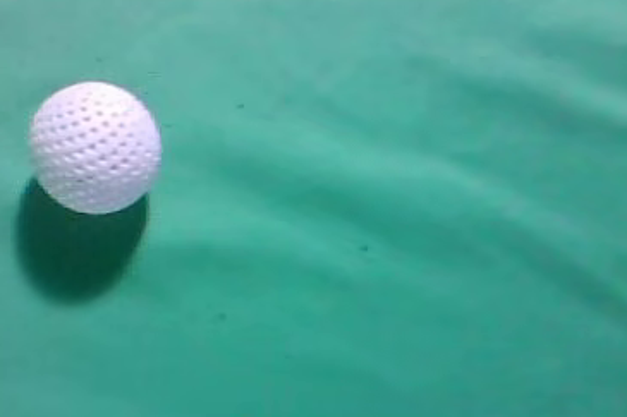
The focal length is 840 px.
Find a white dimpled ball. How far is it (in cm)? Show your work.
Pixel: (95, 136)
Edges: (83, 83), (109, 212)
Size in pixels = √((109 - 83)² + (212 - 83)²) = 132 px
Physical size ≈ 3.9 cm
Depth = focal length × physical size / size in pixels = 840 × 3.9 / 132 = 24.8 cm
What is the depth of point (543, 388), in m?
0.272
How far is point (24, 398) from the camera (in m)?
0.262
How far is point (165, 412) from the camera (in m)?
0.264
